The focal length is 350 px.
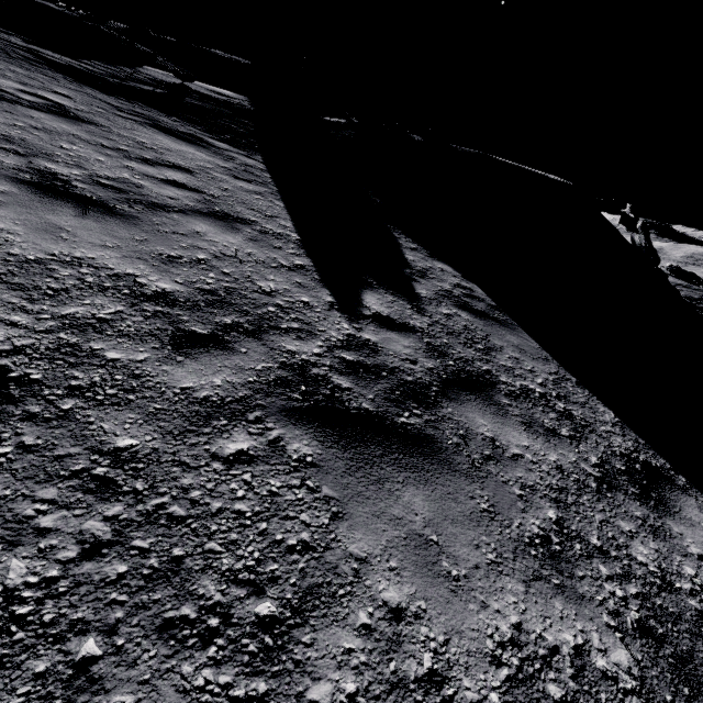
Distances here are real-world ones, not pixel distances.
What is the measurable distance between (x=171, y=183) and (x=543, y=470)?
6.31 meters

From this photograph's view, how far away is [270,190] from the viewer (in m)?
7.44

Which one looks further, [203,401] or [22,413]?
[203,401]

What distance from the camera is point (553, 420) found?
3.96m

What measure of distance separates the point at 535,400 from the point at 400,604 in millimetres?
3193

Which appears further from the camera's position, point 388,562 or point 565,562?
point 565,562

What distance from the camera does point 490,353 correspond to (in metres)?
4.80

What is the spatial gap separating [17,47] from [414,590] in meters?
17.0

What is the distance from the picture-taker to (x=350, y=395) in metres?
2.93

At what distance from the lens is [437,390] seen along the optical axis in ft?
11.6

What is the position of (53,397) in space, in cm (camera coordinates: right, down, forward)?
(-164, 25, 193)

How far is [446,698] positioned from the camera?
59.7 inches

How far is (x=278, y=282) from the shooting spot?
412cm

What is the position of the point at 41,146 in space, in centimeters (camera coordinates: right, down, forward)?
(-425, -281, 482)

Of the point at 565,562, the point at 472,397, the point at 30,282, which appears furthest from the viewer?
the point at 472,397

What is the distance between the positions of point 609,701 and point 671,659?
689 mm

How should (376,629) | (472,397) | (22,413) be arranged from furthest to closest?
(472,397)
(22,413)
(376,629)

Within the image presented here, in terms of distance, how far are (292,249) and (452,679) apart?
483cm

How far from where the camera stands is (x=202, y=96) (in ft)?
49.9

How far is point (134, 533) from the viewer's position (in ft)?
5.14

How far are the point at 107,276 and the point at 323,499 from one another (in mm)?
2620

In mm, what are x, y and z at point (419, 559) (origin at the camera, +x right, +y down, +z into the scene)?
(381, 1173, 1981)

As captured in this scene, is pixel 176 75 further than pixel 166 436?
Yes
